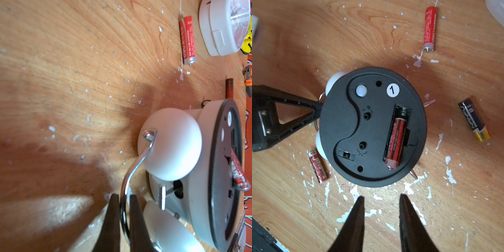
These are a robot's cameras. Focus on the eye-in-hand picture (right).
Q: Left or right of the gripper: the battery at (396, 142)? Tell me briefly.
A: Should be right.
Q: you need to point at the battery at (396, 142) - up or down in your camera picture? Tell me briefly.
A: Up, as the camera sees it.
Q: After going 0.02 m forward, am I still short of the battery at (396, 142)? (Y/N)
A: Y
